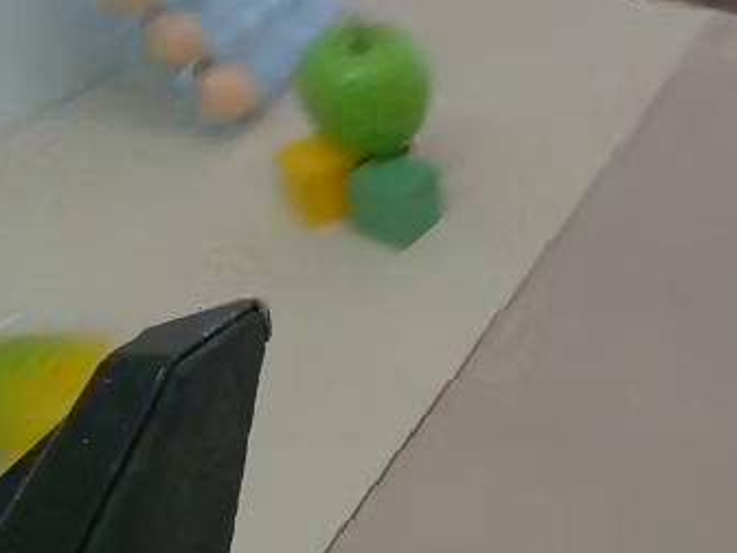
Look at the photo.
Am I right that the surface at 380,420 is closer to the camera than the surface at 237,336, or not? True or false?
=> False.
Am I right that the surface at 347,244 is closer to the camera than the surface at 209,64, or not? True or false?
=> True.
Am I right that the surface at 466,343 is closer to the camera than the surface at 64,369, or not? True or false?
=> False.
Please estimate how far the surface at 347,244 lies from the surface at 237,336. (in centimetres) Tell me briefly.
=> It comes to 43.8 centimeters.
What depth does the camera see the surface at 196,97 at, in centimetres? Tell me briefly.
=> About 64.0 centimeters from the camera.
